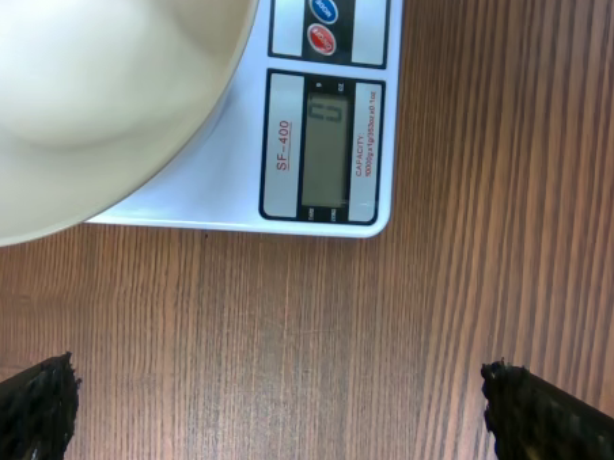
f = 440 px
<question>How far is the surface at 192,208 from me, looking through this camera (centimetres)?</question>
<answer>20 centimetres</answer>
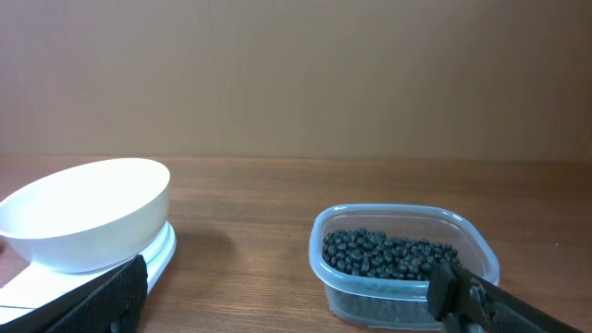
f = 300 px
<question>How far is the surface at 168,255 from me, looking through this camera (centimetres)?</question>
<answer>35 centimetres</answer>
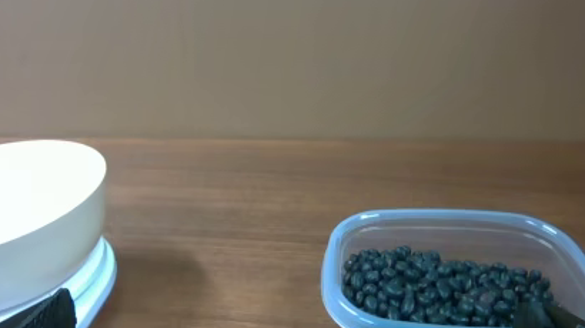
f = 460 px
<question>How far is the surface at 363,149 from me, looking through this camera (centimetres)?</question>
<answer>60 centimetres</answer>
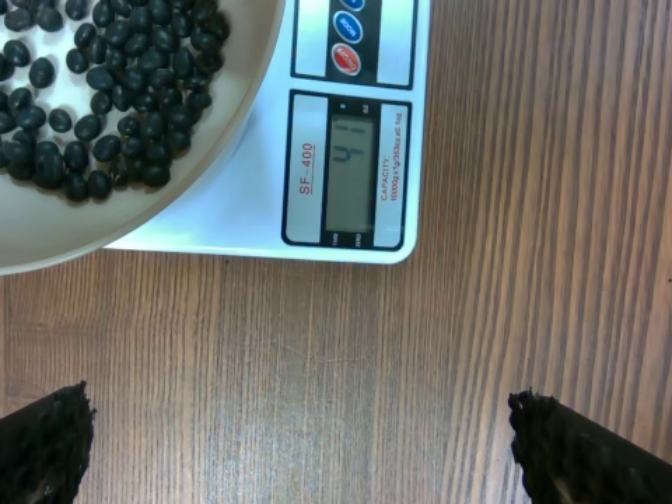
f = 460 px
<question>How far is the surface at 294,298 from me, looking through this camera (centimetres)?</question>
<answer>22 centimetres</answer>
